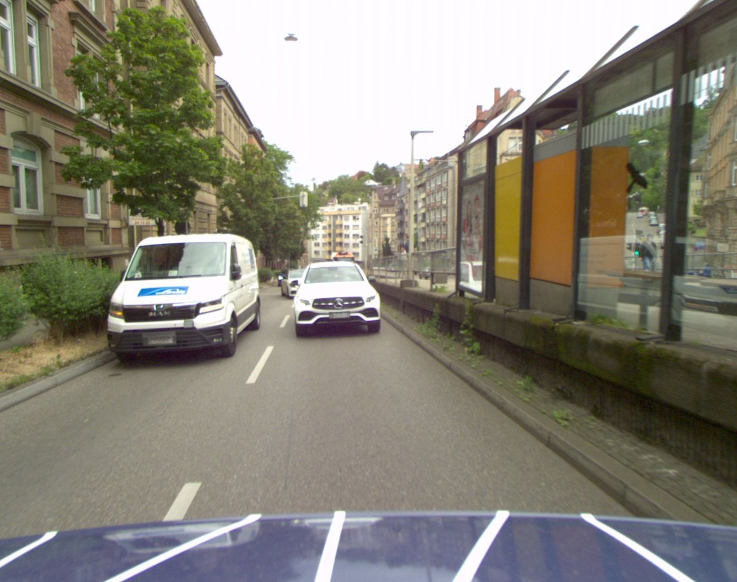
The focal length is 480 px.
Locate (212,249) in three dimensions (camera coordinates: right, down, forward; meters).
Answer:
(-2.95, -0.79, 8.93)

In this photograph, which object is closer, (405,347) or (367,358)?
(367,358)

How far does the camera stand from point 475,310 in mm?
7590

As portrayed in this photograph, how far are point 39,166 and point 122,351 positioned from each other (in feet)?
29.3

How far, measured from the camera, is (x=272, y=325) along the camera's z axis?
45.3 feet

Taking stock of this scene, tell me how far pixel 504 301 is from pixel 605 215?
2170 millimetres

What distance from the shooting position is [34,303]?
25.0 feet

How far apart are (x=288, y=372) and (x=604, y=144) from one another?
17.6 ft

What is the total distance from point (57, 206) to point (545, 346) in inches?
556

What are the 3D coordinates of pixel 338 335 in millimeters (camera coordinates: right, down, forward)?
(-717, 1025, 11337)

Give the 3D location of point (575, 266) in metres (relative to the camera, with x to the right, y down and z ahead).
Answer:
(1.93, -0.23, 4.60)

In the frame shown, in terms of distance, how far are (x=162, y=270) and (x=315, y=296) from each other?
3191mm

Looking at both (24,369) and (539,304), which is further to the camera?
(24,369)

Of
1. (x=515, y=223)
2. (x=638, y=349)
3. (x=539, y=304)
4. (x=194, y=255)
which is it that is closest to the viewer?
(x=638, y=349)

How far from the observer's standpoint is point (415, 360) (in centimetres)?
820

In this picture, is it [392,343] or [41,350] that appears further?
[392,343]

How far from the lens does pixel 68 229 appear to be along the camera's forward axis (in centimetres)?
1395

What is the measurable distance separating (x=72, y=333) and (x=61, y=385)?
2.25m

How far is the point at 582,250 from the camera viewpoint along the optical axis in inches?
181

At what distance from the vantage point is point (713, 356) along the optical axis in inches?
157

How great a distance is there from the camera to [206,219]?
31.6m

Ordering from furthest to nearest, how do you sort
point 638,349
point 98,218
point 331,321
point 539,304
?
point 98,218 → point 331,321 → point 539,304 → point 638,349

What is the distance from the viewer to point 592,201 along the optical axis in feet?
15.1
